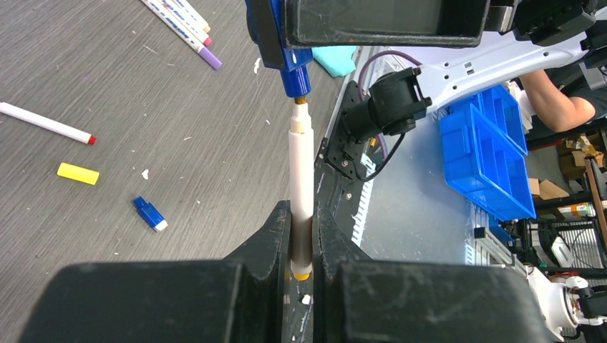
Q: does the camera sit more than 2000 mm from the point at (539, 199)
A: Yes
Q: is the point at (567, 22) behind the point at (298, 225) depth-wise
A: Yes
Q: Is it the case that the point at (477, 41) lies farther from the camera than the point at (502, 183)?
A: No
Q: I need the depth offset of the point at (564, 249) relative to the point at (593, 61), please. Use mm. Roughly is fine. Just the number.
A: 2814
